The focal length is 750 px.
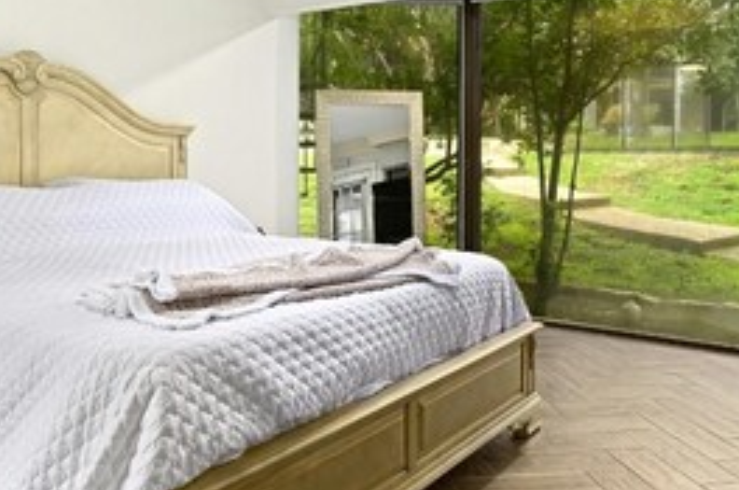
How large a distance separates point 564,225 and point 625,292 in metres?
0.56

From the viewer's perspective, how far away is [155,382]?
5.17ft

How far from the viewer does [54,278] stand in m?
2.49

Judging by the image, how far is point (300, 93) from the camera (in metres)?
5.16

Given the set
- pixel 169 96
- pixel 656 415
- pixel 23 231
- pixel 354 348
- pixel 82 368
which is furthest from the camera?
pixel 169 96

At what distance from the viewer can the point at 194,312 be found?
6.60 ft

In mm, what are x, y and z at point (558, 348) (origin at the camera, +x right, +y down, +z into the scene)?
(1088, 579, 4567)

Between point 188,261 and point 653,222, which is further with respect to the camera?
point 653,222

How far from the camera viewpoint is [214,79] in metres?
4.48

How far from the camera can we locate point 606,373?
4.07 metres

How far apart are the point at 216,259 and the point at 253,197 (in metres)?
1.86

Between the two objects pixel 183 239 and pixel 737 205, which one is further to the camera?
pixel 737 205

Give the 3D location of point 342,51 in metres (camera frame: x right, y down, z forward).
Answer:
(-0.20, -1.39, 5.20)

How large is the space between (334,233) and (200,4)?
1816 millimetres

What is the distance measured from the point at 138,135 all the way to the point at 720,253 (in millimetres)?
3404

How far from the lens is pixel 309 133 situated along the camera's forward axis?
5168 millimetres

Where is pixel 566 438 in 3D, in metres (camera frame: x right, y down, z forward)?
(0.79, 0.76, 3.20)

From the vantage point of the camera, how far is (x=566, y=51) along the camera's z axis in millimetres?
4829

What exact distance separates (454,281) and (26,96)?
2193 millimetres

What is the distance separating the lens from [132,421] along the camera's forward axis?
1.56 metres

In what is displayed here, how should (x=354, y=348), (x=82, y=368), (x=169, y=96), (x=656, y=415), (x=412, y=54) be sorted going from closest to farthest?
1. (x=82, y=368)
2. (x=354, y=348)
3. (x=656, y=415)
4. (x=169, y=96)
5. (x=412, y=54)

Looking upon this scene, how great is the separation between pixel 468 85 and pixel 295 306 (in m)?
3.32

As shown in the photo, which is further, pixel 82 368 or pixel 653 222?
pixel 653 222
